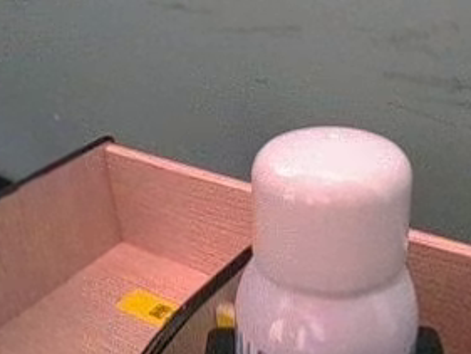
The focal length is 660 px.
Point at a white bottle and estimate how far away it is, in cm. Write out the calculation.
Pixel: (324, 294)
Edge pixels: (237, 311), (416, 311)
Span in pixels = 416 - 237 = 179 px
Actual span ≈ 3.8 cm
Distance = focal length × actual span / span in pixels = 660 × 3.8 / 179 = 14.0 cm
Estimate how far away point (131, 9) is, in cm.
38.8
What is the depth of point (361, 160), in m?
0.129
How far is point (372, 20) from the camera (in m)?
0.293
